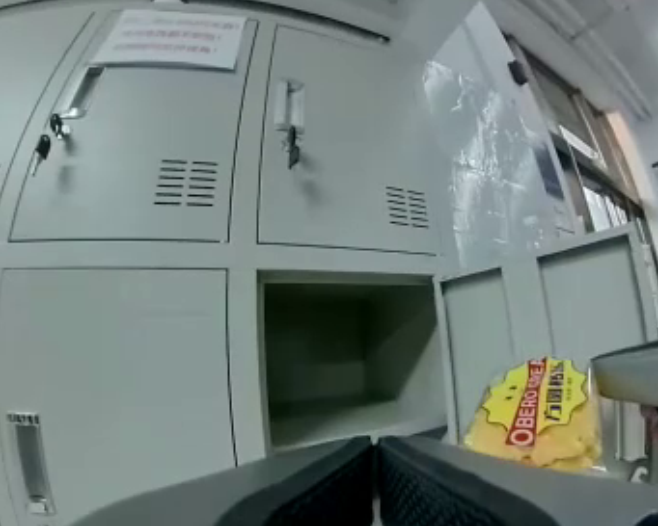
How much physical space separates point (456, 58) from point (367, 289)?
5.111 feet

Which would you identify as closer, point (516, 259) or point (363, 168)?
point (516, 259)

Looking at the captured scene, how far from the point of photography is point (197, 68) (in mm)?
358

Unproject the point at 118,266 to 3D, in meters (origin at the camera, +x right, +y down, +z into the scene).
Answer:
(-0.209, -0.001, 0.264)

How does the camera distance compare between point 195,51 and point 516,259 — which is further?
point 195,51

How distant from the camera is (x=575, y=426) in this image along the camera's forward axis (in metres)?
0.106

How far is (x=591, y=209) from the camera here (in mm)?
2041

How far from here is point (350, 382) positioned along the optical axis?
0.683 meters

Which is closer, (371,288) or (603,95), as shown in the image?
(371,288)

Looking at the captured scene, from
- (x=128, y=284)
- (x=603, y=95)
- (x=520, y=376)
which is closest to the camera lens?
(x=520, y=376)

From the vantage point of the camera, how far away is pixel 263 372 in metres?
0.287

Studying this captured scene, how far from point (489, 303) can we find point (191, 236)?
34.8cm

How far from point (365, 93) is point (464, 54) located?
1.538 m

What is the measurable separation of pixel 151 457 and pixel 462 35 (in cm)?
230.3

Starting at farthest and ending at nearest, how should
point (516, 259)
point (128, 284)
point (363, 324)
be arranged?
point (363, 324), point (516, 259), point (128, 284)

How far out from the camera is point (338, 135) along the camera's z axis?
1.296ft

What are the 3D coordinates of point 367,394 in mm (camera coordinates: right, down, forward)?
(91, 324, 667)

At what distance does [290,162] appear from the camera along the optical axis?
0.332 m

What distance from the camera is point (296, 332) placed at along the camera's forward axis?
0.682 meters

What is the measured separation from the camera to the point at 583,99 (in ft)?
8.498

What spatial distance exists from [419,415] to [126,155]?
0.529m

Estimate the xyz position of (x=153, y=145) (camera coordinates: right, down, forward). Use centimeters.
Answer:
(-20.2, -13.7, 31.0)

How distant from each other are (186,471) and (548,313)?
1.333ft
